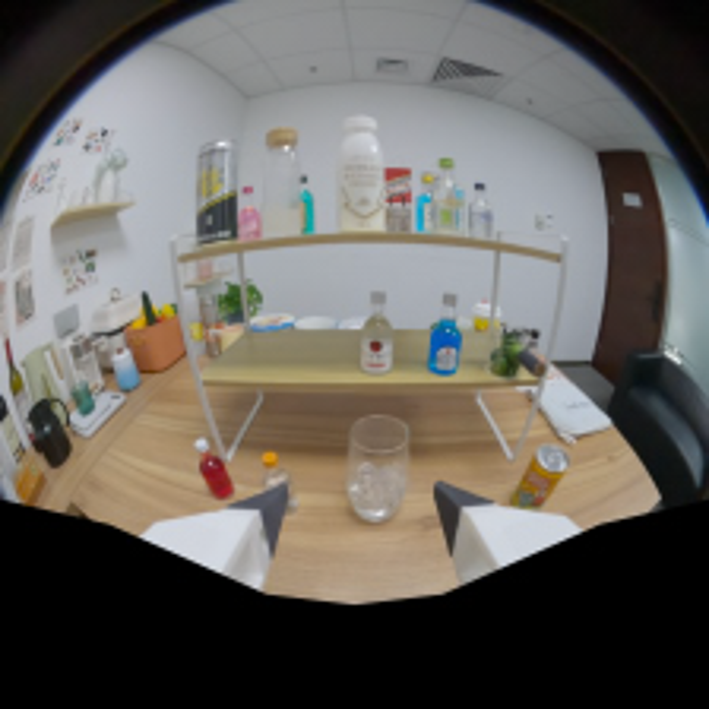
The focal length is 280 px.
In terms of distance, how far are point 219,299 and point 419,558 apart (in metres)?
1.536

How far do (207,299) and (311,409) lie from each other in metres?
0.483

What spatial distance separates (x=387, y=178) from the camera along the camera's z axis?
5.698ft

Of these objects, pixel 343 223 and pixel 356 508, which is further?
pixel 356 508

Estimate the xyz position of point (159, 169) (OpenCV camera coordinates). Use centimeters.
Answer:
(-96.3, -92.7, 83.4)

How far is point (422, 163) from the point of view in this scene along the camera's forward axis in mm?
1667

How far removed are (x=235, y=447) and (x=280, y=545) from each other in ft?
0.693

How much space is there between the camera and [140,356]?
66.3cm

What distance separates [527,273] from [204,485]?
2509 millimetres

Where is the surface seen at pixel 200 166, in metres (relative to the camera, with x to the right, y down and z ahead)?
(-0.185, -0.230, 0.232)

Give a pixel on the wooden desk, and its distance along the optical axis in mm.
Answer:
[318, 545], 276 mm

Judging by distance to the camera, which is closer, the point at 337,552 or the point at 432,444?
the point at 337,552

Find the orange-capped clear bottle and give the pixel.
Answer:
(270, 463)

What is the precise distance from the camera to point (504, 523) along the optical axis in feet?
0.232

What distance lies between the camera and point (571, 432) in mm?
394

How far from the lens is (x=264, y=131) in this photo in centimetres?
155.8

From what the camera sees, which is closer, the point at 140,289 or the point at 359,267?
the point at 140,289

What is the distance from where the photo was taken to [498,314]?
715 mm

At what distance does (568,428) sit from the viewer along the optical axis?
1.320ft
